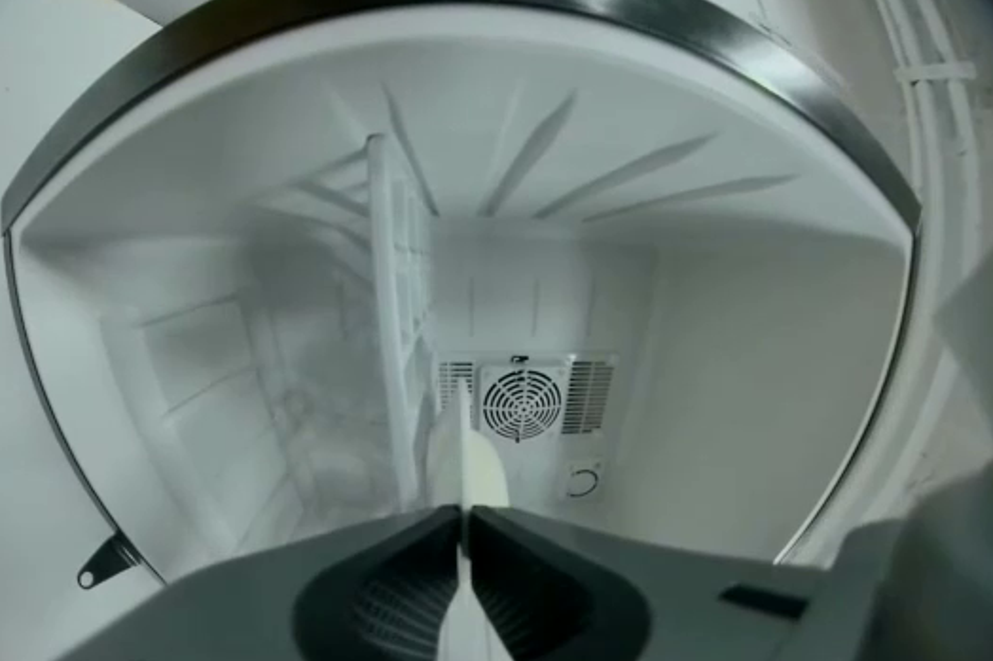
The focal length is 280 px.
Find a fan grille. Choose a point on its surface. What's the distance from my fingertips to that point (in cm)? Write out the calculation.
Where the fingertips would meet: pixel (486, 496), depth ≈ 11.0 cm
Fan grille: pixel (520, 406), depth ≈ 28.3 cm
Forward = object depth − fingertip depth = 28.3 − 11.0 = 17.3 cm
Right of the fingertips ≈ 4.5 cm
Down from the fingertips ≈ -1.2 cm
Distance = √(forward² + right² + down²) = √(17.3² + 4.5² + (-1.2)²) = 17.9 cm
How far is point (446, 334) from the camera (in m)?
0.265
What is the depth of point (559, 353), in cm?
27.3
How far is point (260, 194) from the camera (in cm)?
9.6
